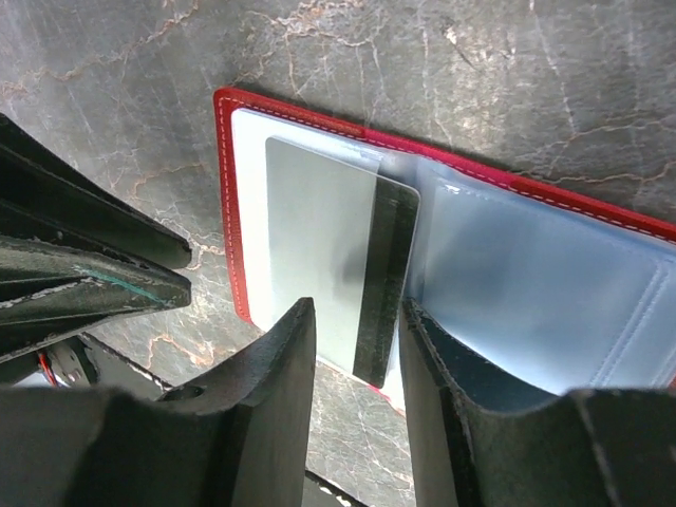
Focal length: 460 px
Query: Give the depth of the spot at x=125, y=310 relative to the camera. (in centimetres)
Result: Maybe 17.2 centimetres.
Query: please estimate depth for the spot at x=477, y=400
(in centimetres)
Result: 6.8 centimetres, roughly.
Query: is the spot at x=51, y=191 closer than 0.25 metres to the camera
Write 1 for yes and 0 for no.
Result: 1
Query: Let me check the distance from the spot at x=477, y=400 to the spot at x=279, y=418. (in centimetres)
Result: The distance is about 3.5 centimetres.
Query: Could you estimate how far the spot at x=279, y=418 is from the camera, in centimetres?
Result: 8.2 centimetres or so.
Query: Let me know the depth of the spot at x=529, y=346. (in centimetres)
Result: It's 12.8 centimetres away.
